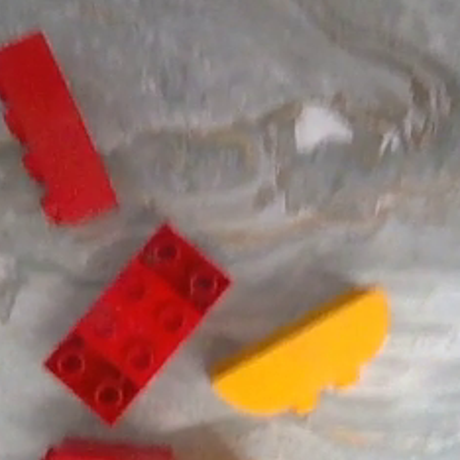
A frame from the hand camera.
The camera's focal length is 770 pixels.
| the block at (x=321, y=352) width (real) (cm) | 2.3 |
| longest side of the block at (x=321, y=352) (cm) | 5.8 |
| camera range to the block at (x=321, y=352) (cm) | 24.7 |
